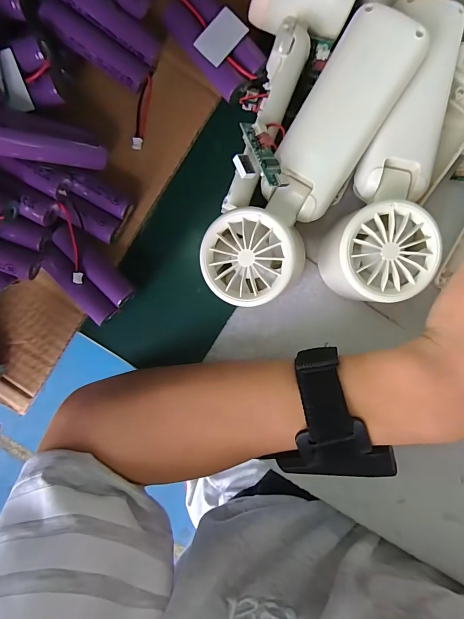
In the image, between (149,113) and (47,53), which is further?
(149,113)

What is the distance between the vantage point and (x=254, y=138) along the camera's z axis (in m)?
0.194

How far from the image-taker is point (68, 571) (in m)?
0.164

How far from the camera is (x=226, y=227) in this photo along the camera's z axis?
0.199m

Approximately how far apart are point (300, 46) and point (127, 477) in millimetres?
268

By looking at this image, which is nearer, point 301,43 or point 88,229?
point 301,43

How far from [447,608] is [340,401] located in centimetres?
16.0

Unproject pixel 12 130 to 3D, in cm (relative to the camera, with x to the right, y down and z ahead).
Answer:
(-12.1, -9.8, 19.7)

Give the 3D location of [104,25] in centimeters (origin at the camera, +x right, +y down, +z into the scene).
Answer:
(-7.9, -17.5, 22.3)

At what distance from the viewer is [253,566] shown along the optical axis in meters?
0.234

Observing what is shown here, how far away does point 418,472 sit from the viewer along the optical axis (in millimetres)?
253

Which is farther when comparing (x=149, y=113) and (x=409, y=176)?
(x=149, y=113)

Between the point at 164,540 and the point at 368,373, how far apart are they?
0.174 meters

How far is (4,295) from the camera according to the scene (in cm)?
26.0

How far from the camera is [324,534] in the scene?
26.3cm

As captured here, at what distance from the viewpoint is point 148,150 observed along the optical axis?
25.0 cm

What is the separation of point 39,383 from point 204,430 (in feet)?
0.458

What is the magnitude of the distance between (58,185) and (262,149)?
129mm

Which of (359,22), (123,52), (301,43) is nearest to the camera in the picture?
(359,22)

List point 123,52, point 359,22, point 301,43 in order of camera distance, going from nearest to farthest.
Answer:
point 359,22 → point 301,43 → point 123,52

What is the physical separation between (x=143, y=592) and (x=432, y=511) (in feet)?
0.658

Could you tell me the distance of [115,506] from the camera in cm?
19.9

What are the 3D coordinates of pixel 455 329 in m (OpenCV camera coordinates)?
(0.105, 0.009, 0.167)
